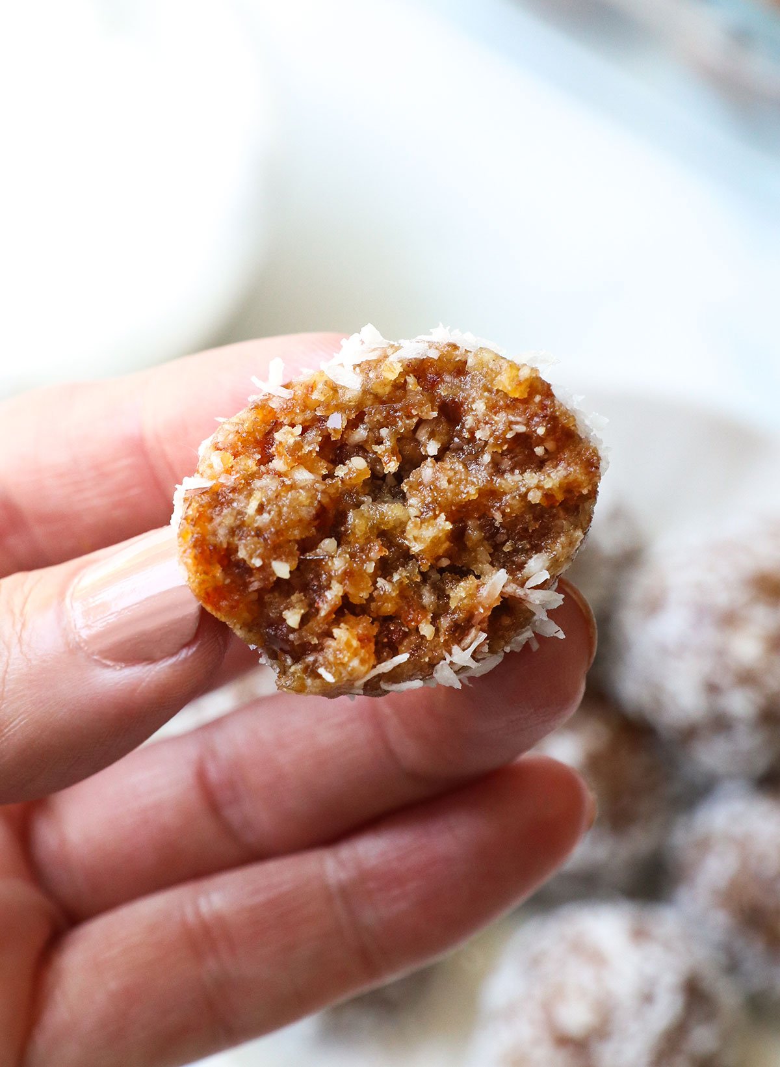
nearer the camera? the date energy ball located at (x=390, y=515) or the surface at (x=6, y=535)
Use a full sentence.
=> Comparing the date energy ball located at (x=390, y=515) with the surface at (x=6, y=535), the nearer to the camera is the date energy ball located at (x=390, y=515).
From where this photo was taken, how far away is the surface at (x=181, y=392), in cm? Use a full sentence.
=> Measured from the camera, the surface at (x=181, y=392) is 19.6cm away.
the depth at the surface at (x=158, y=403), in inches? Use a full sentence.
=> The depth of the surface at (x=158, y=403) is 7.8in.
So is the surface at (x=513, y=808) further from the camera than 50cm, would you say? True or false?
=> false
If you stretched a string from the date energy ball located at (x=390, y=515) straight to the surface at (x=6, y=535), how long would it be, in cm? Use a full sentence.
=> A straight line from the date energy ball located at (x=390, y=515) to the surface at (x=6, y=535) would be 7.3cm long.
